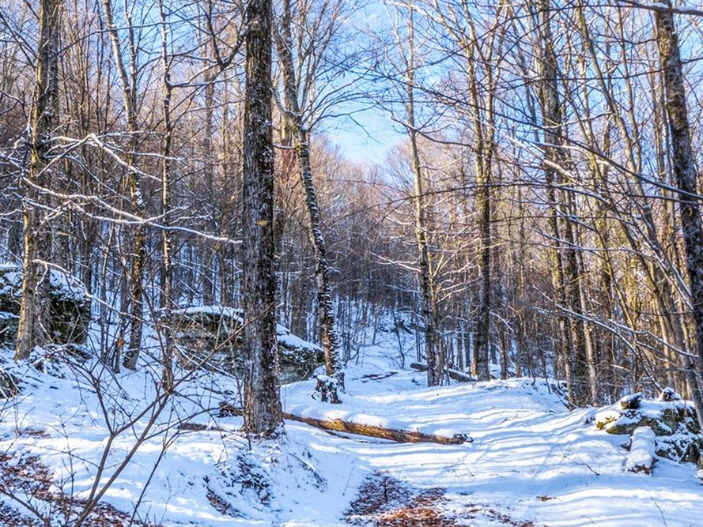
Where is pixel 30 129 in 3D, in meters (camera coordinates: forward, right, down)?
(10.17, -5.01, -2.07)

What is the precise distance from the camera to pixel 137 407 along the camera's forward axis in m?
10.5

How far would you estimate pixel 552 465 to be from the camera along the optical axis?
1044 centimetres

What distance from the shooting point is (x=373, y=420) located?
1444 centimetres

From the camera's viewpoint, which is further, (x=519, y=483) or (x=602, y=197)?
(x=519, y=483)

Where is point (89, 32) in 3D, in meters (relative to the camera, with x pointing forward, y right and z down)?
(9.43, -3.73, -3.25)

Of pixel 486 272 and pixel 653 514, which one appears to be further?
pixel 486 272

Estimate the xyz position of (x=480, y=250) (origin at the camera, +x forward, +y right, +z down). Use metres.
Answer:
(17.13, 2.94, -0.26)

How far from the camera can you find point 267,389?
352 inches

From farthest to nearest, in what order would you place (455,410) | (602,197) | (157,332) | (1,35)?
(455,410)
(1,35)
(602,197)
(157,332)

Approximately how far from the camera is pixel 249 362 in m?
8.75

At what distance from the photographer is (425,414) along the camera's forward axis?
16.4 m

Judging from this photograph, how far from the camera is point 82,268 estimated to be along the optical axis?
16139 millimetres

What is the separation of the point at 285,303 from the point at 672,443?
26301 mm

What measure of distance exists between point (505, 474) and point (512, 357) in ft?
127

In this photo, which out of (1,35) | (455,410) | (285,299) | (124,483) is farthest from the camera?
(285,299)

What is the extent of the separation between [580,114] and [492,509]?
4.79m

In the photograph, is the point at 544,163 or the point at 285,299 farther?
the point at 285,299

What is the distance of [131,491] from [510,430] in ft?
29.4

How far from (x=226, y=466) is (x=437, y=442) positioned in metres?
6.38

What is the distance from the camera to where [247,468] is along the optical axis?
7.77 meters

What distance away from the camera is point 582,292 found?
18.0 metres

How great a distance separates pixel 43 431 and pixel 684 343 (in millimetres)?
8486
